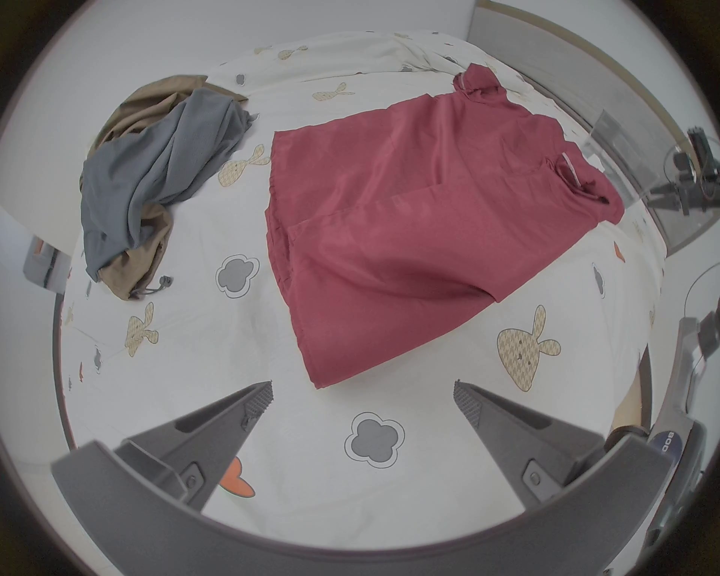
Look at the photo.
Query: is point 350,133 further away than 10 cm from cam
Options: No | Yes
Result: Yes
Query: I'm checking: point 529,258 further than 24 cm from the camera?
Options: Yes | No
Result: No
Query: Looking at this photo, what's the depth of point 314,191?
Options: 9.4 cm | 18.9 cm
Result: 18.9 cm
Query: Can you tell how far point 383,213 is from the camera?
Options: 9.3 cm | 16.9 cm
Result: 16.9 cm
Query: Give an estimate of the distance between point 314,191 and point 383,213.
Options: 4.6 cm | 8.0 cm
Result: 8.0 cm
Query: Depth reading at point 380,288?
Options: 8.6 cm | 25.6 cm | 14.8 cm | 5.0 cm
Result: 14.8 cm
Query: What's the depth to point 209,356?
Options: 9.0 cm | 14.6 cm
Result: 14.6 cm
